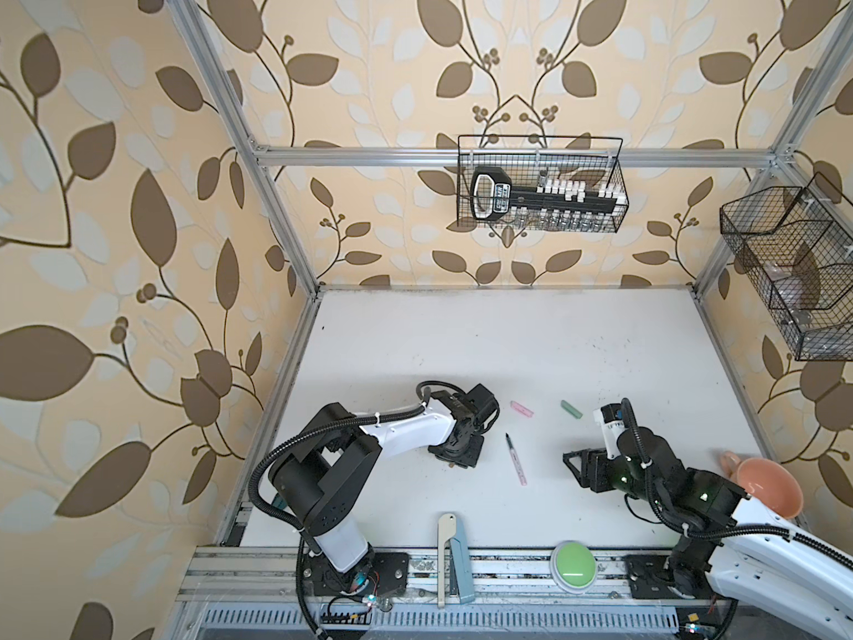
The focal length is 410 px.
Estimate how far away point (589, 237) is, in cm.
113.1
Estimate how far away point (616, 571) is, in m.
0.761
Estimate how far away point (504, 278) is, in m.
1.235
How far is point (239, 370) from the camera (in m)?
0.925
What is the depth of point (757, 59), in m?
0.794
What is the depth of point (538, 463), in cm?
87.7
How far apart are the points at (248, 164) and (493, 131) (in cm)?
56.4
